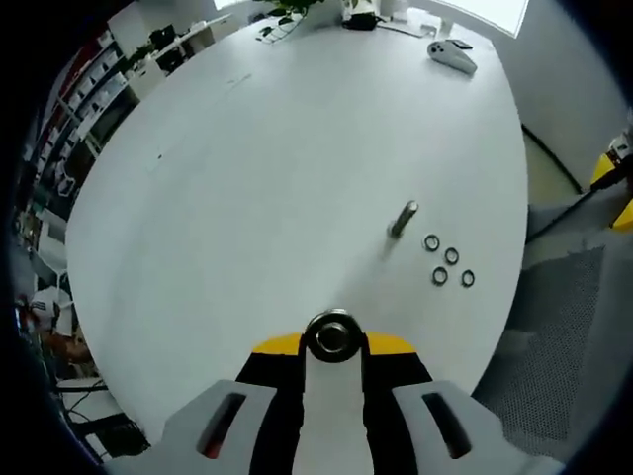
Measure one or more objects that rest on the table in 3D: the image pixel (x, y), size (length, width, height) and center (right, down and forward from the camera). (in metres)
metal bolt: [396, 230]; [0.011, 0.008, 0.062]; [0.074, -0.013, 0.172] m

